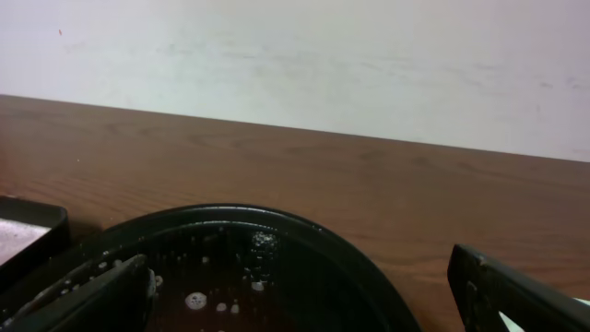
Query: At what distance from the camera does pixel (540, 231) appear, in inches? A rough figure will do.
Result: 15 in
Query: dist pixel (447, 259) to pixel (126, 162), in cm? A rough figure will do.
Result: 48 cm
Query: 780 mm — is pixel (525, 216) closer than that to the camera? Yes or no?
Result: yes
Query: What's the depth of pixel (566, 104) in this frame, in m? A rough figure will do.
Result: 0.52 m
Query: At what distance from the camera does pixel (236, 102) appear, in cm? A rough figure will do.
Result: 64 cm
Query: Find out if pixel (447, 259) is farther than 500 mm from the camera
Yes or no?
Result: no
